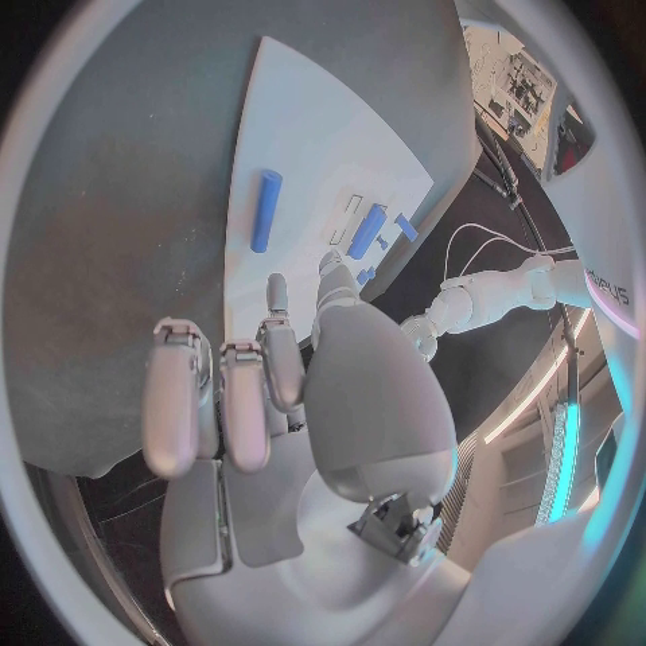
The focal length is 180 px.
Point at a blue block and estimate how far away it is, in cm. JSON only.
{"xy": [269, 182], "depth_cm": 9.7}
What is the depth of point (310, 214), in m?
0.16
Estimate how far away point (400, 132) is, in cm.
14.4
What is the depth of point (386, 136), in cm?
13.9
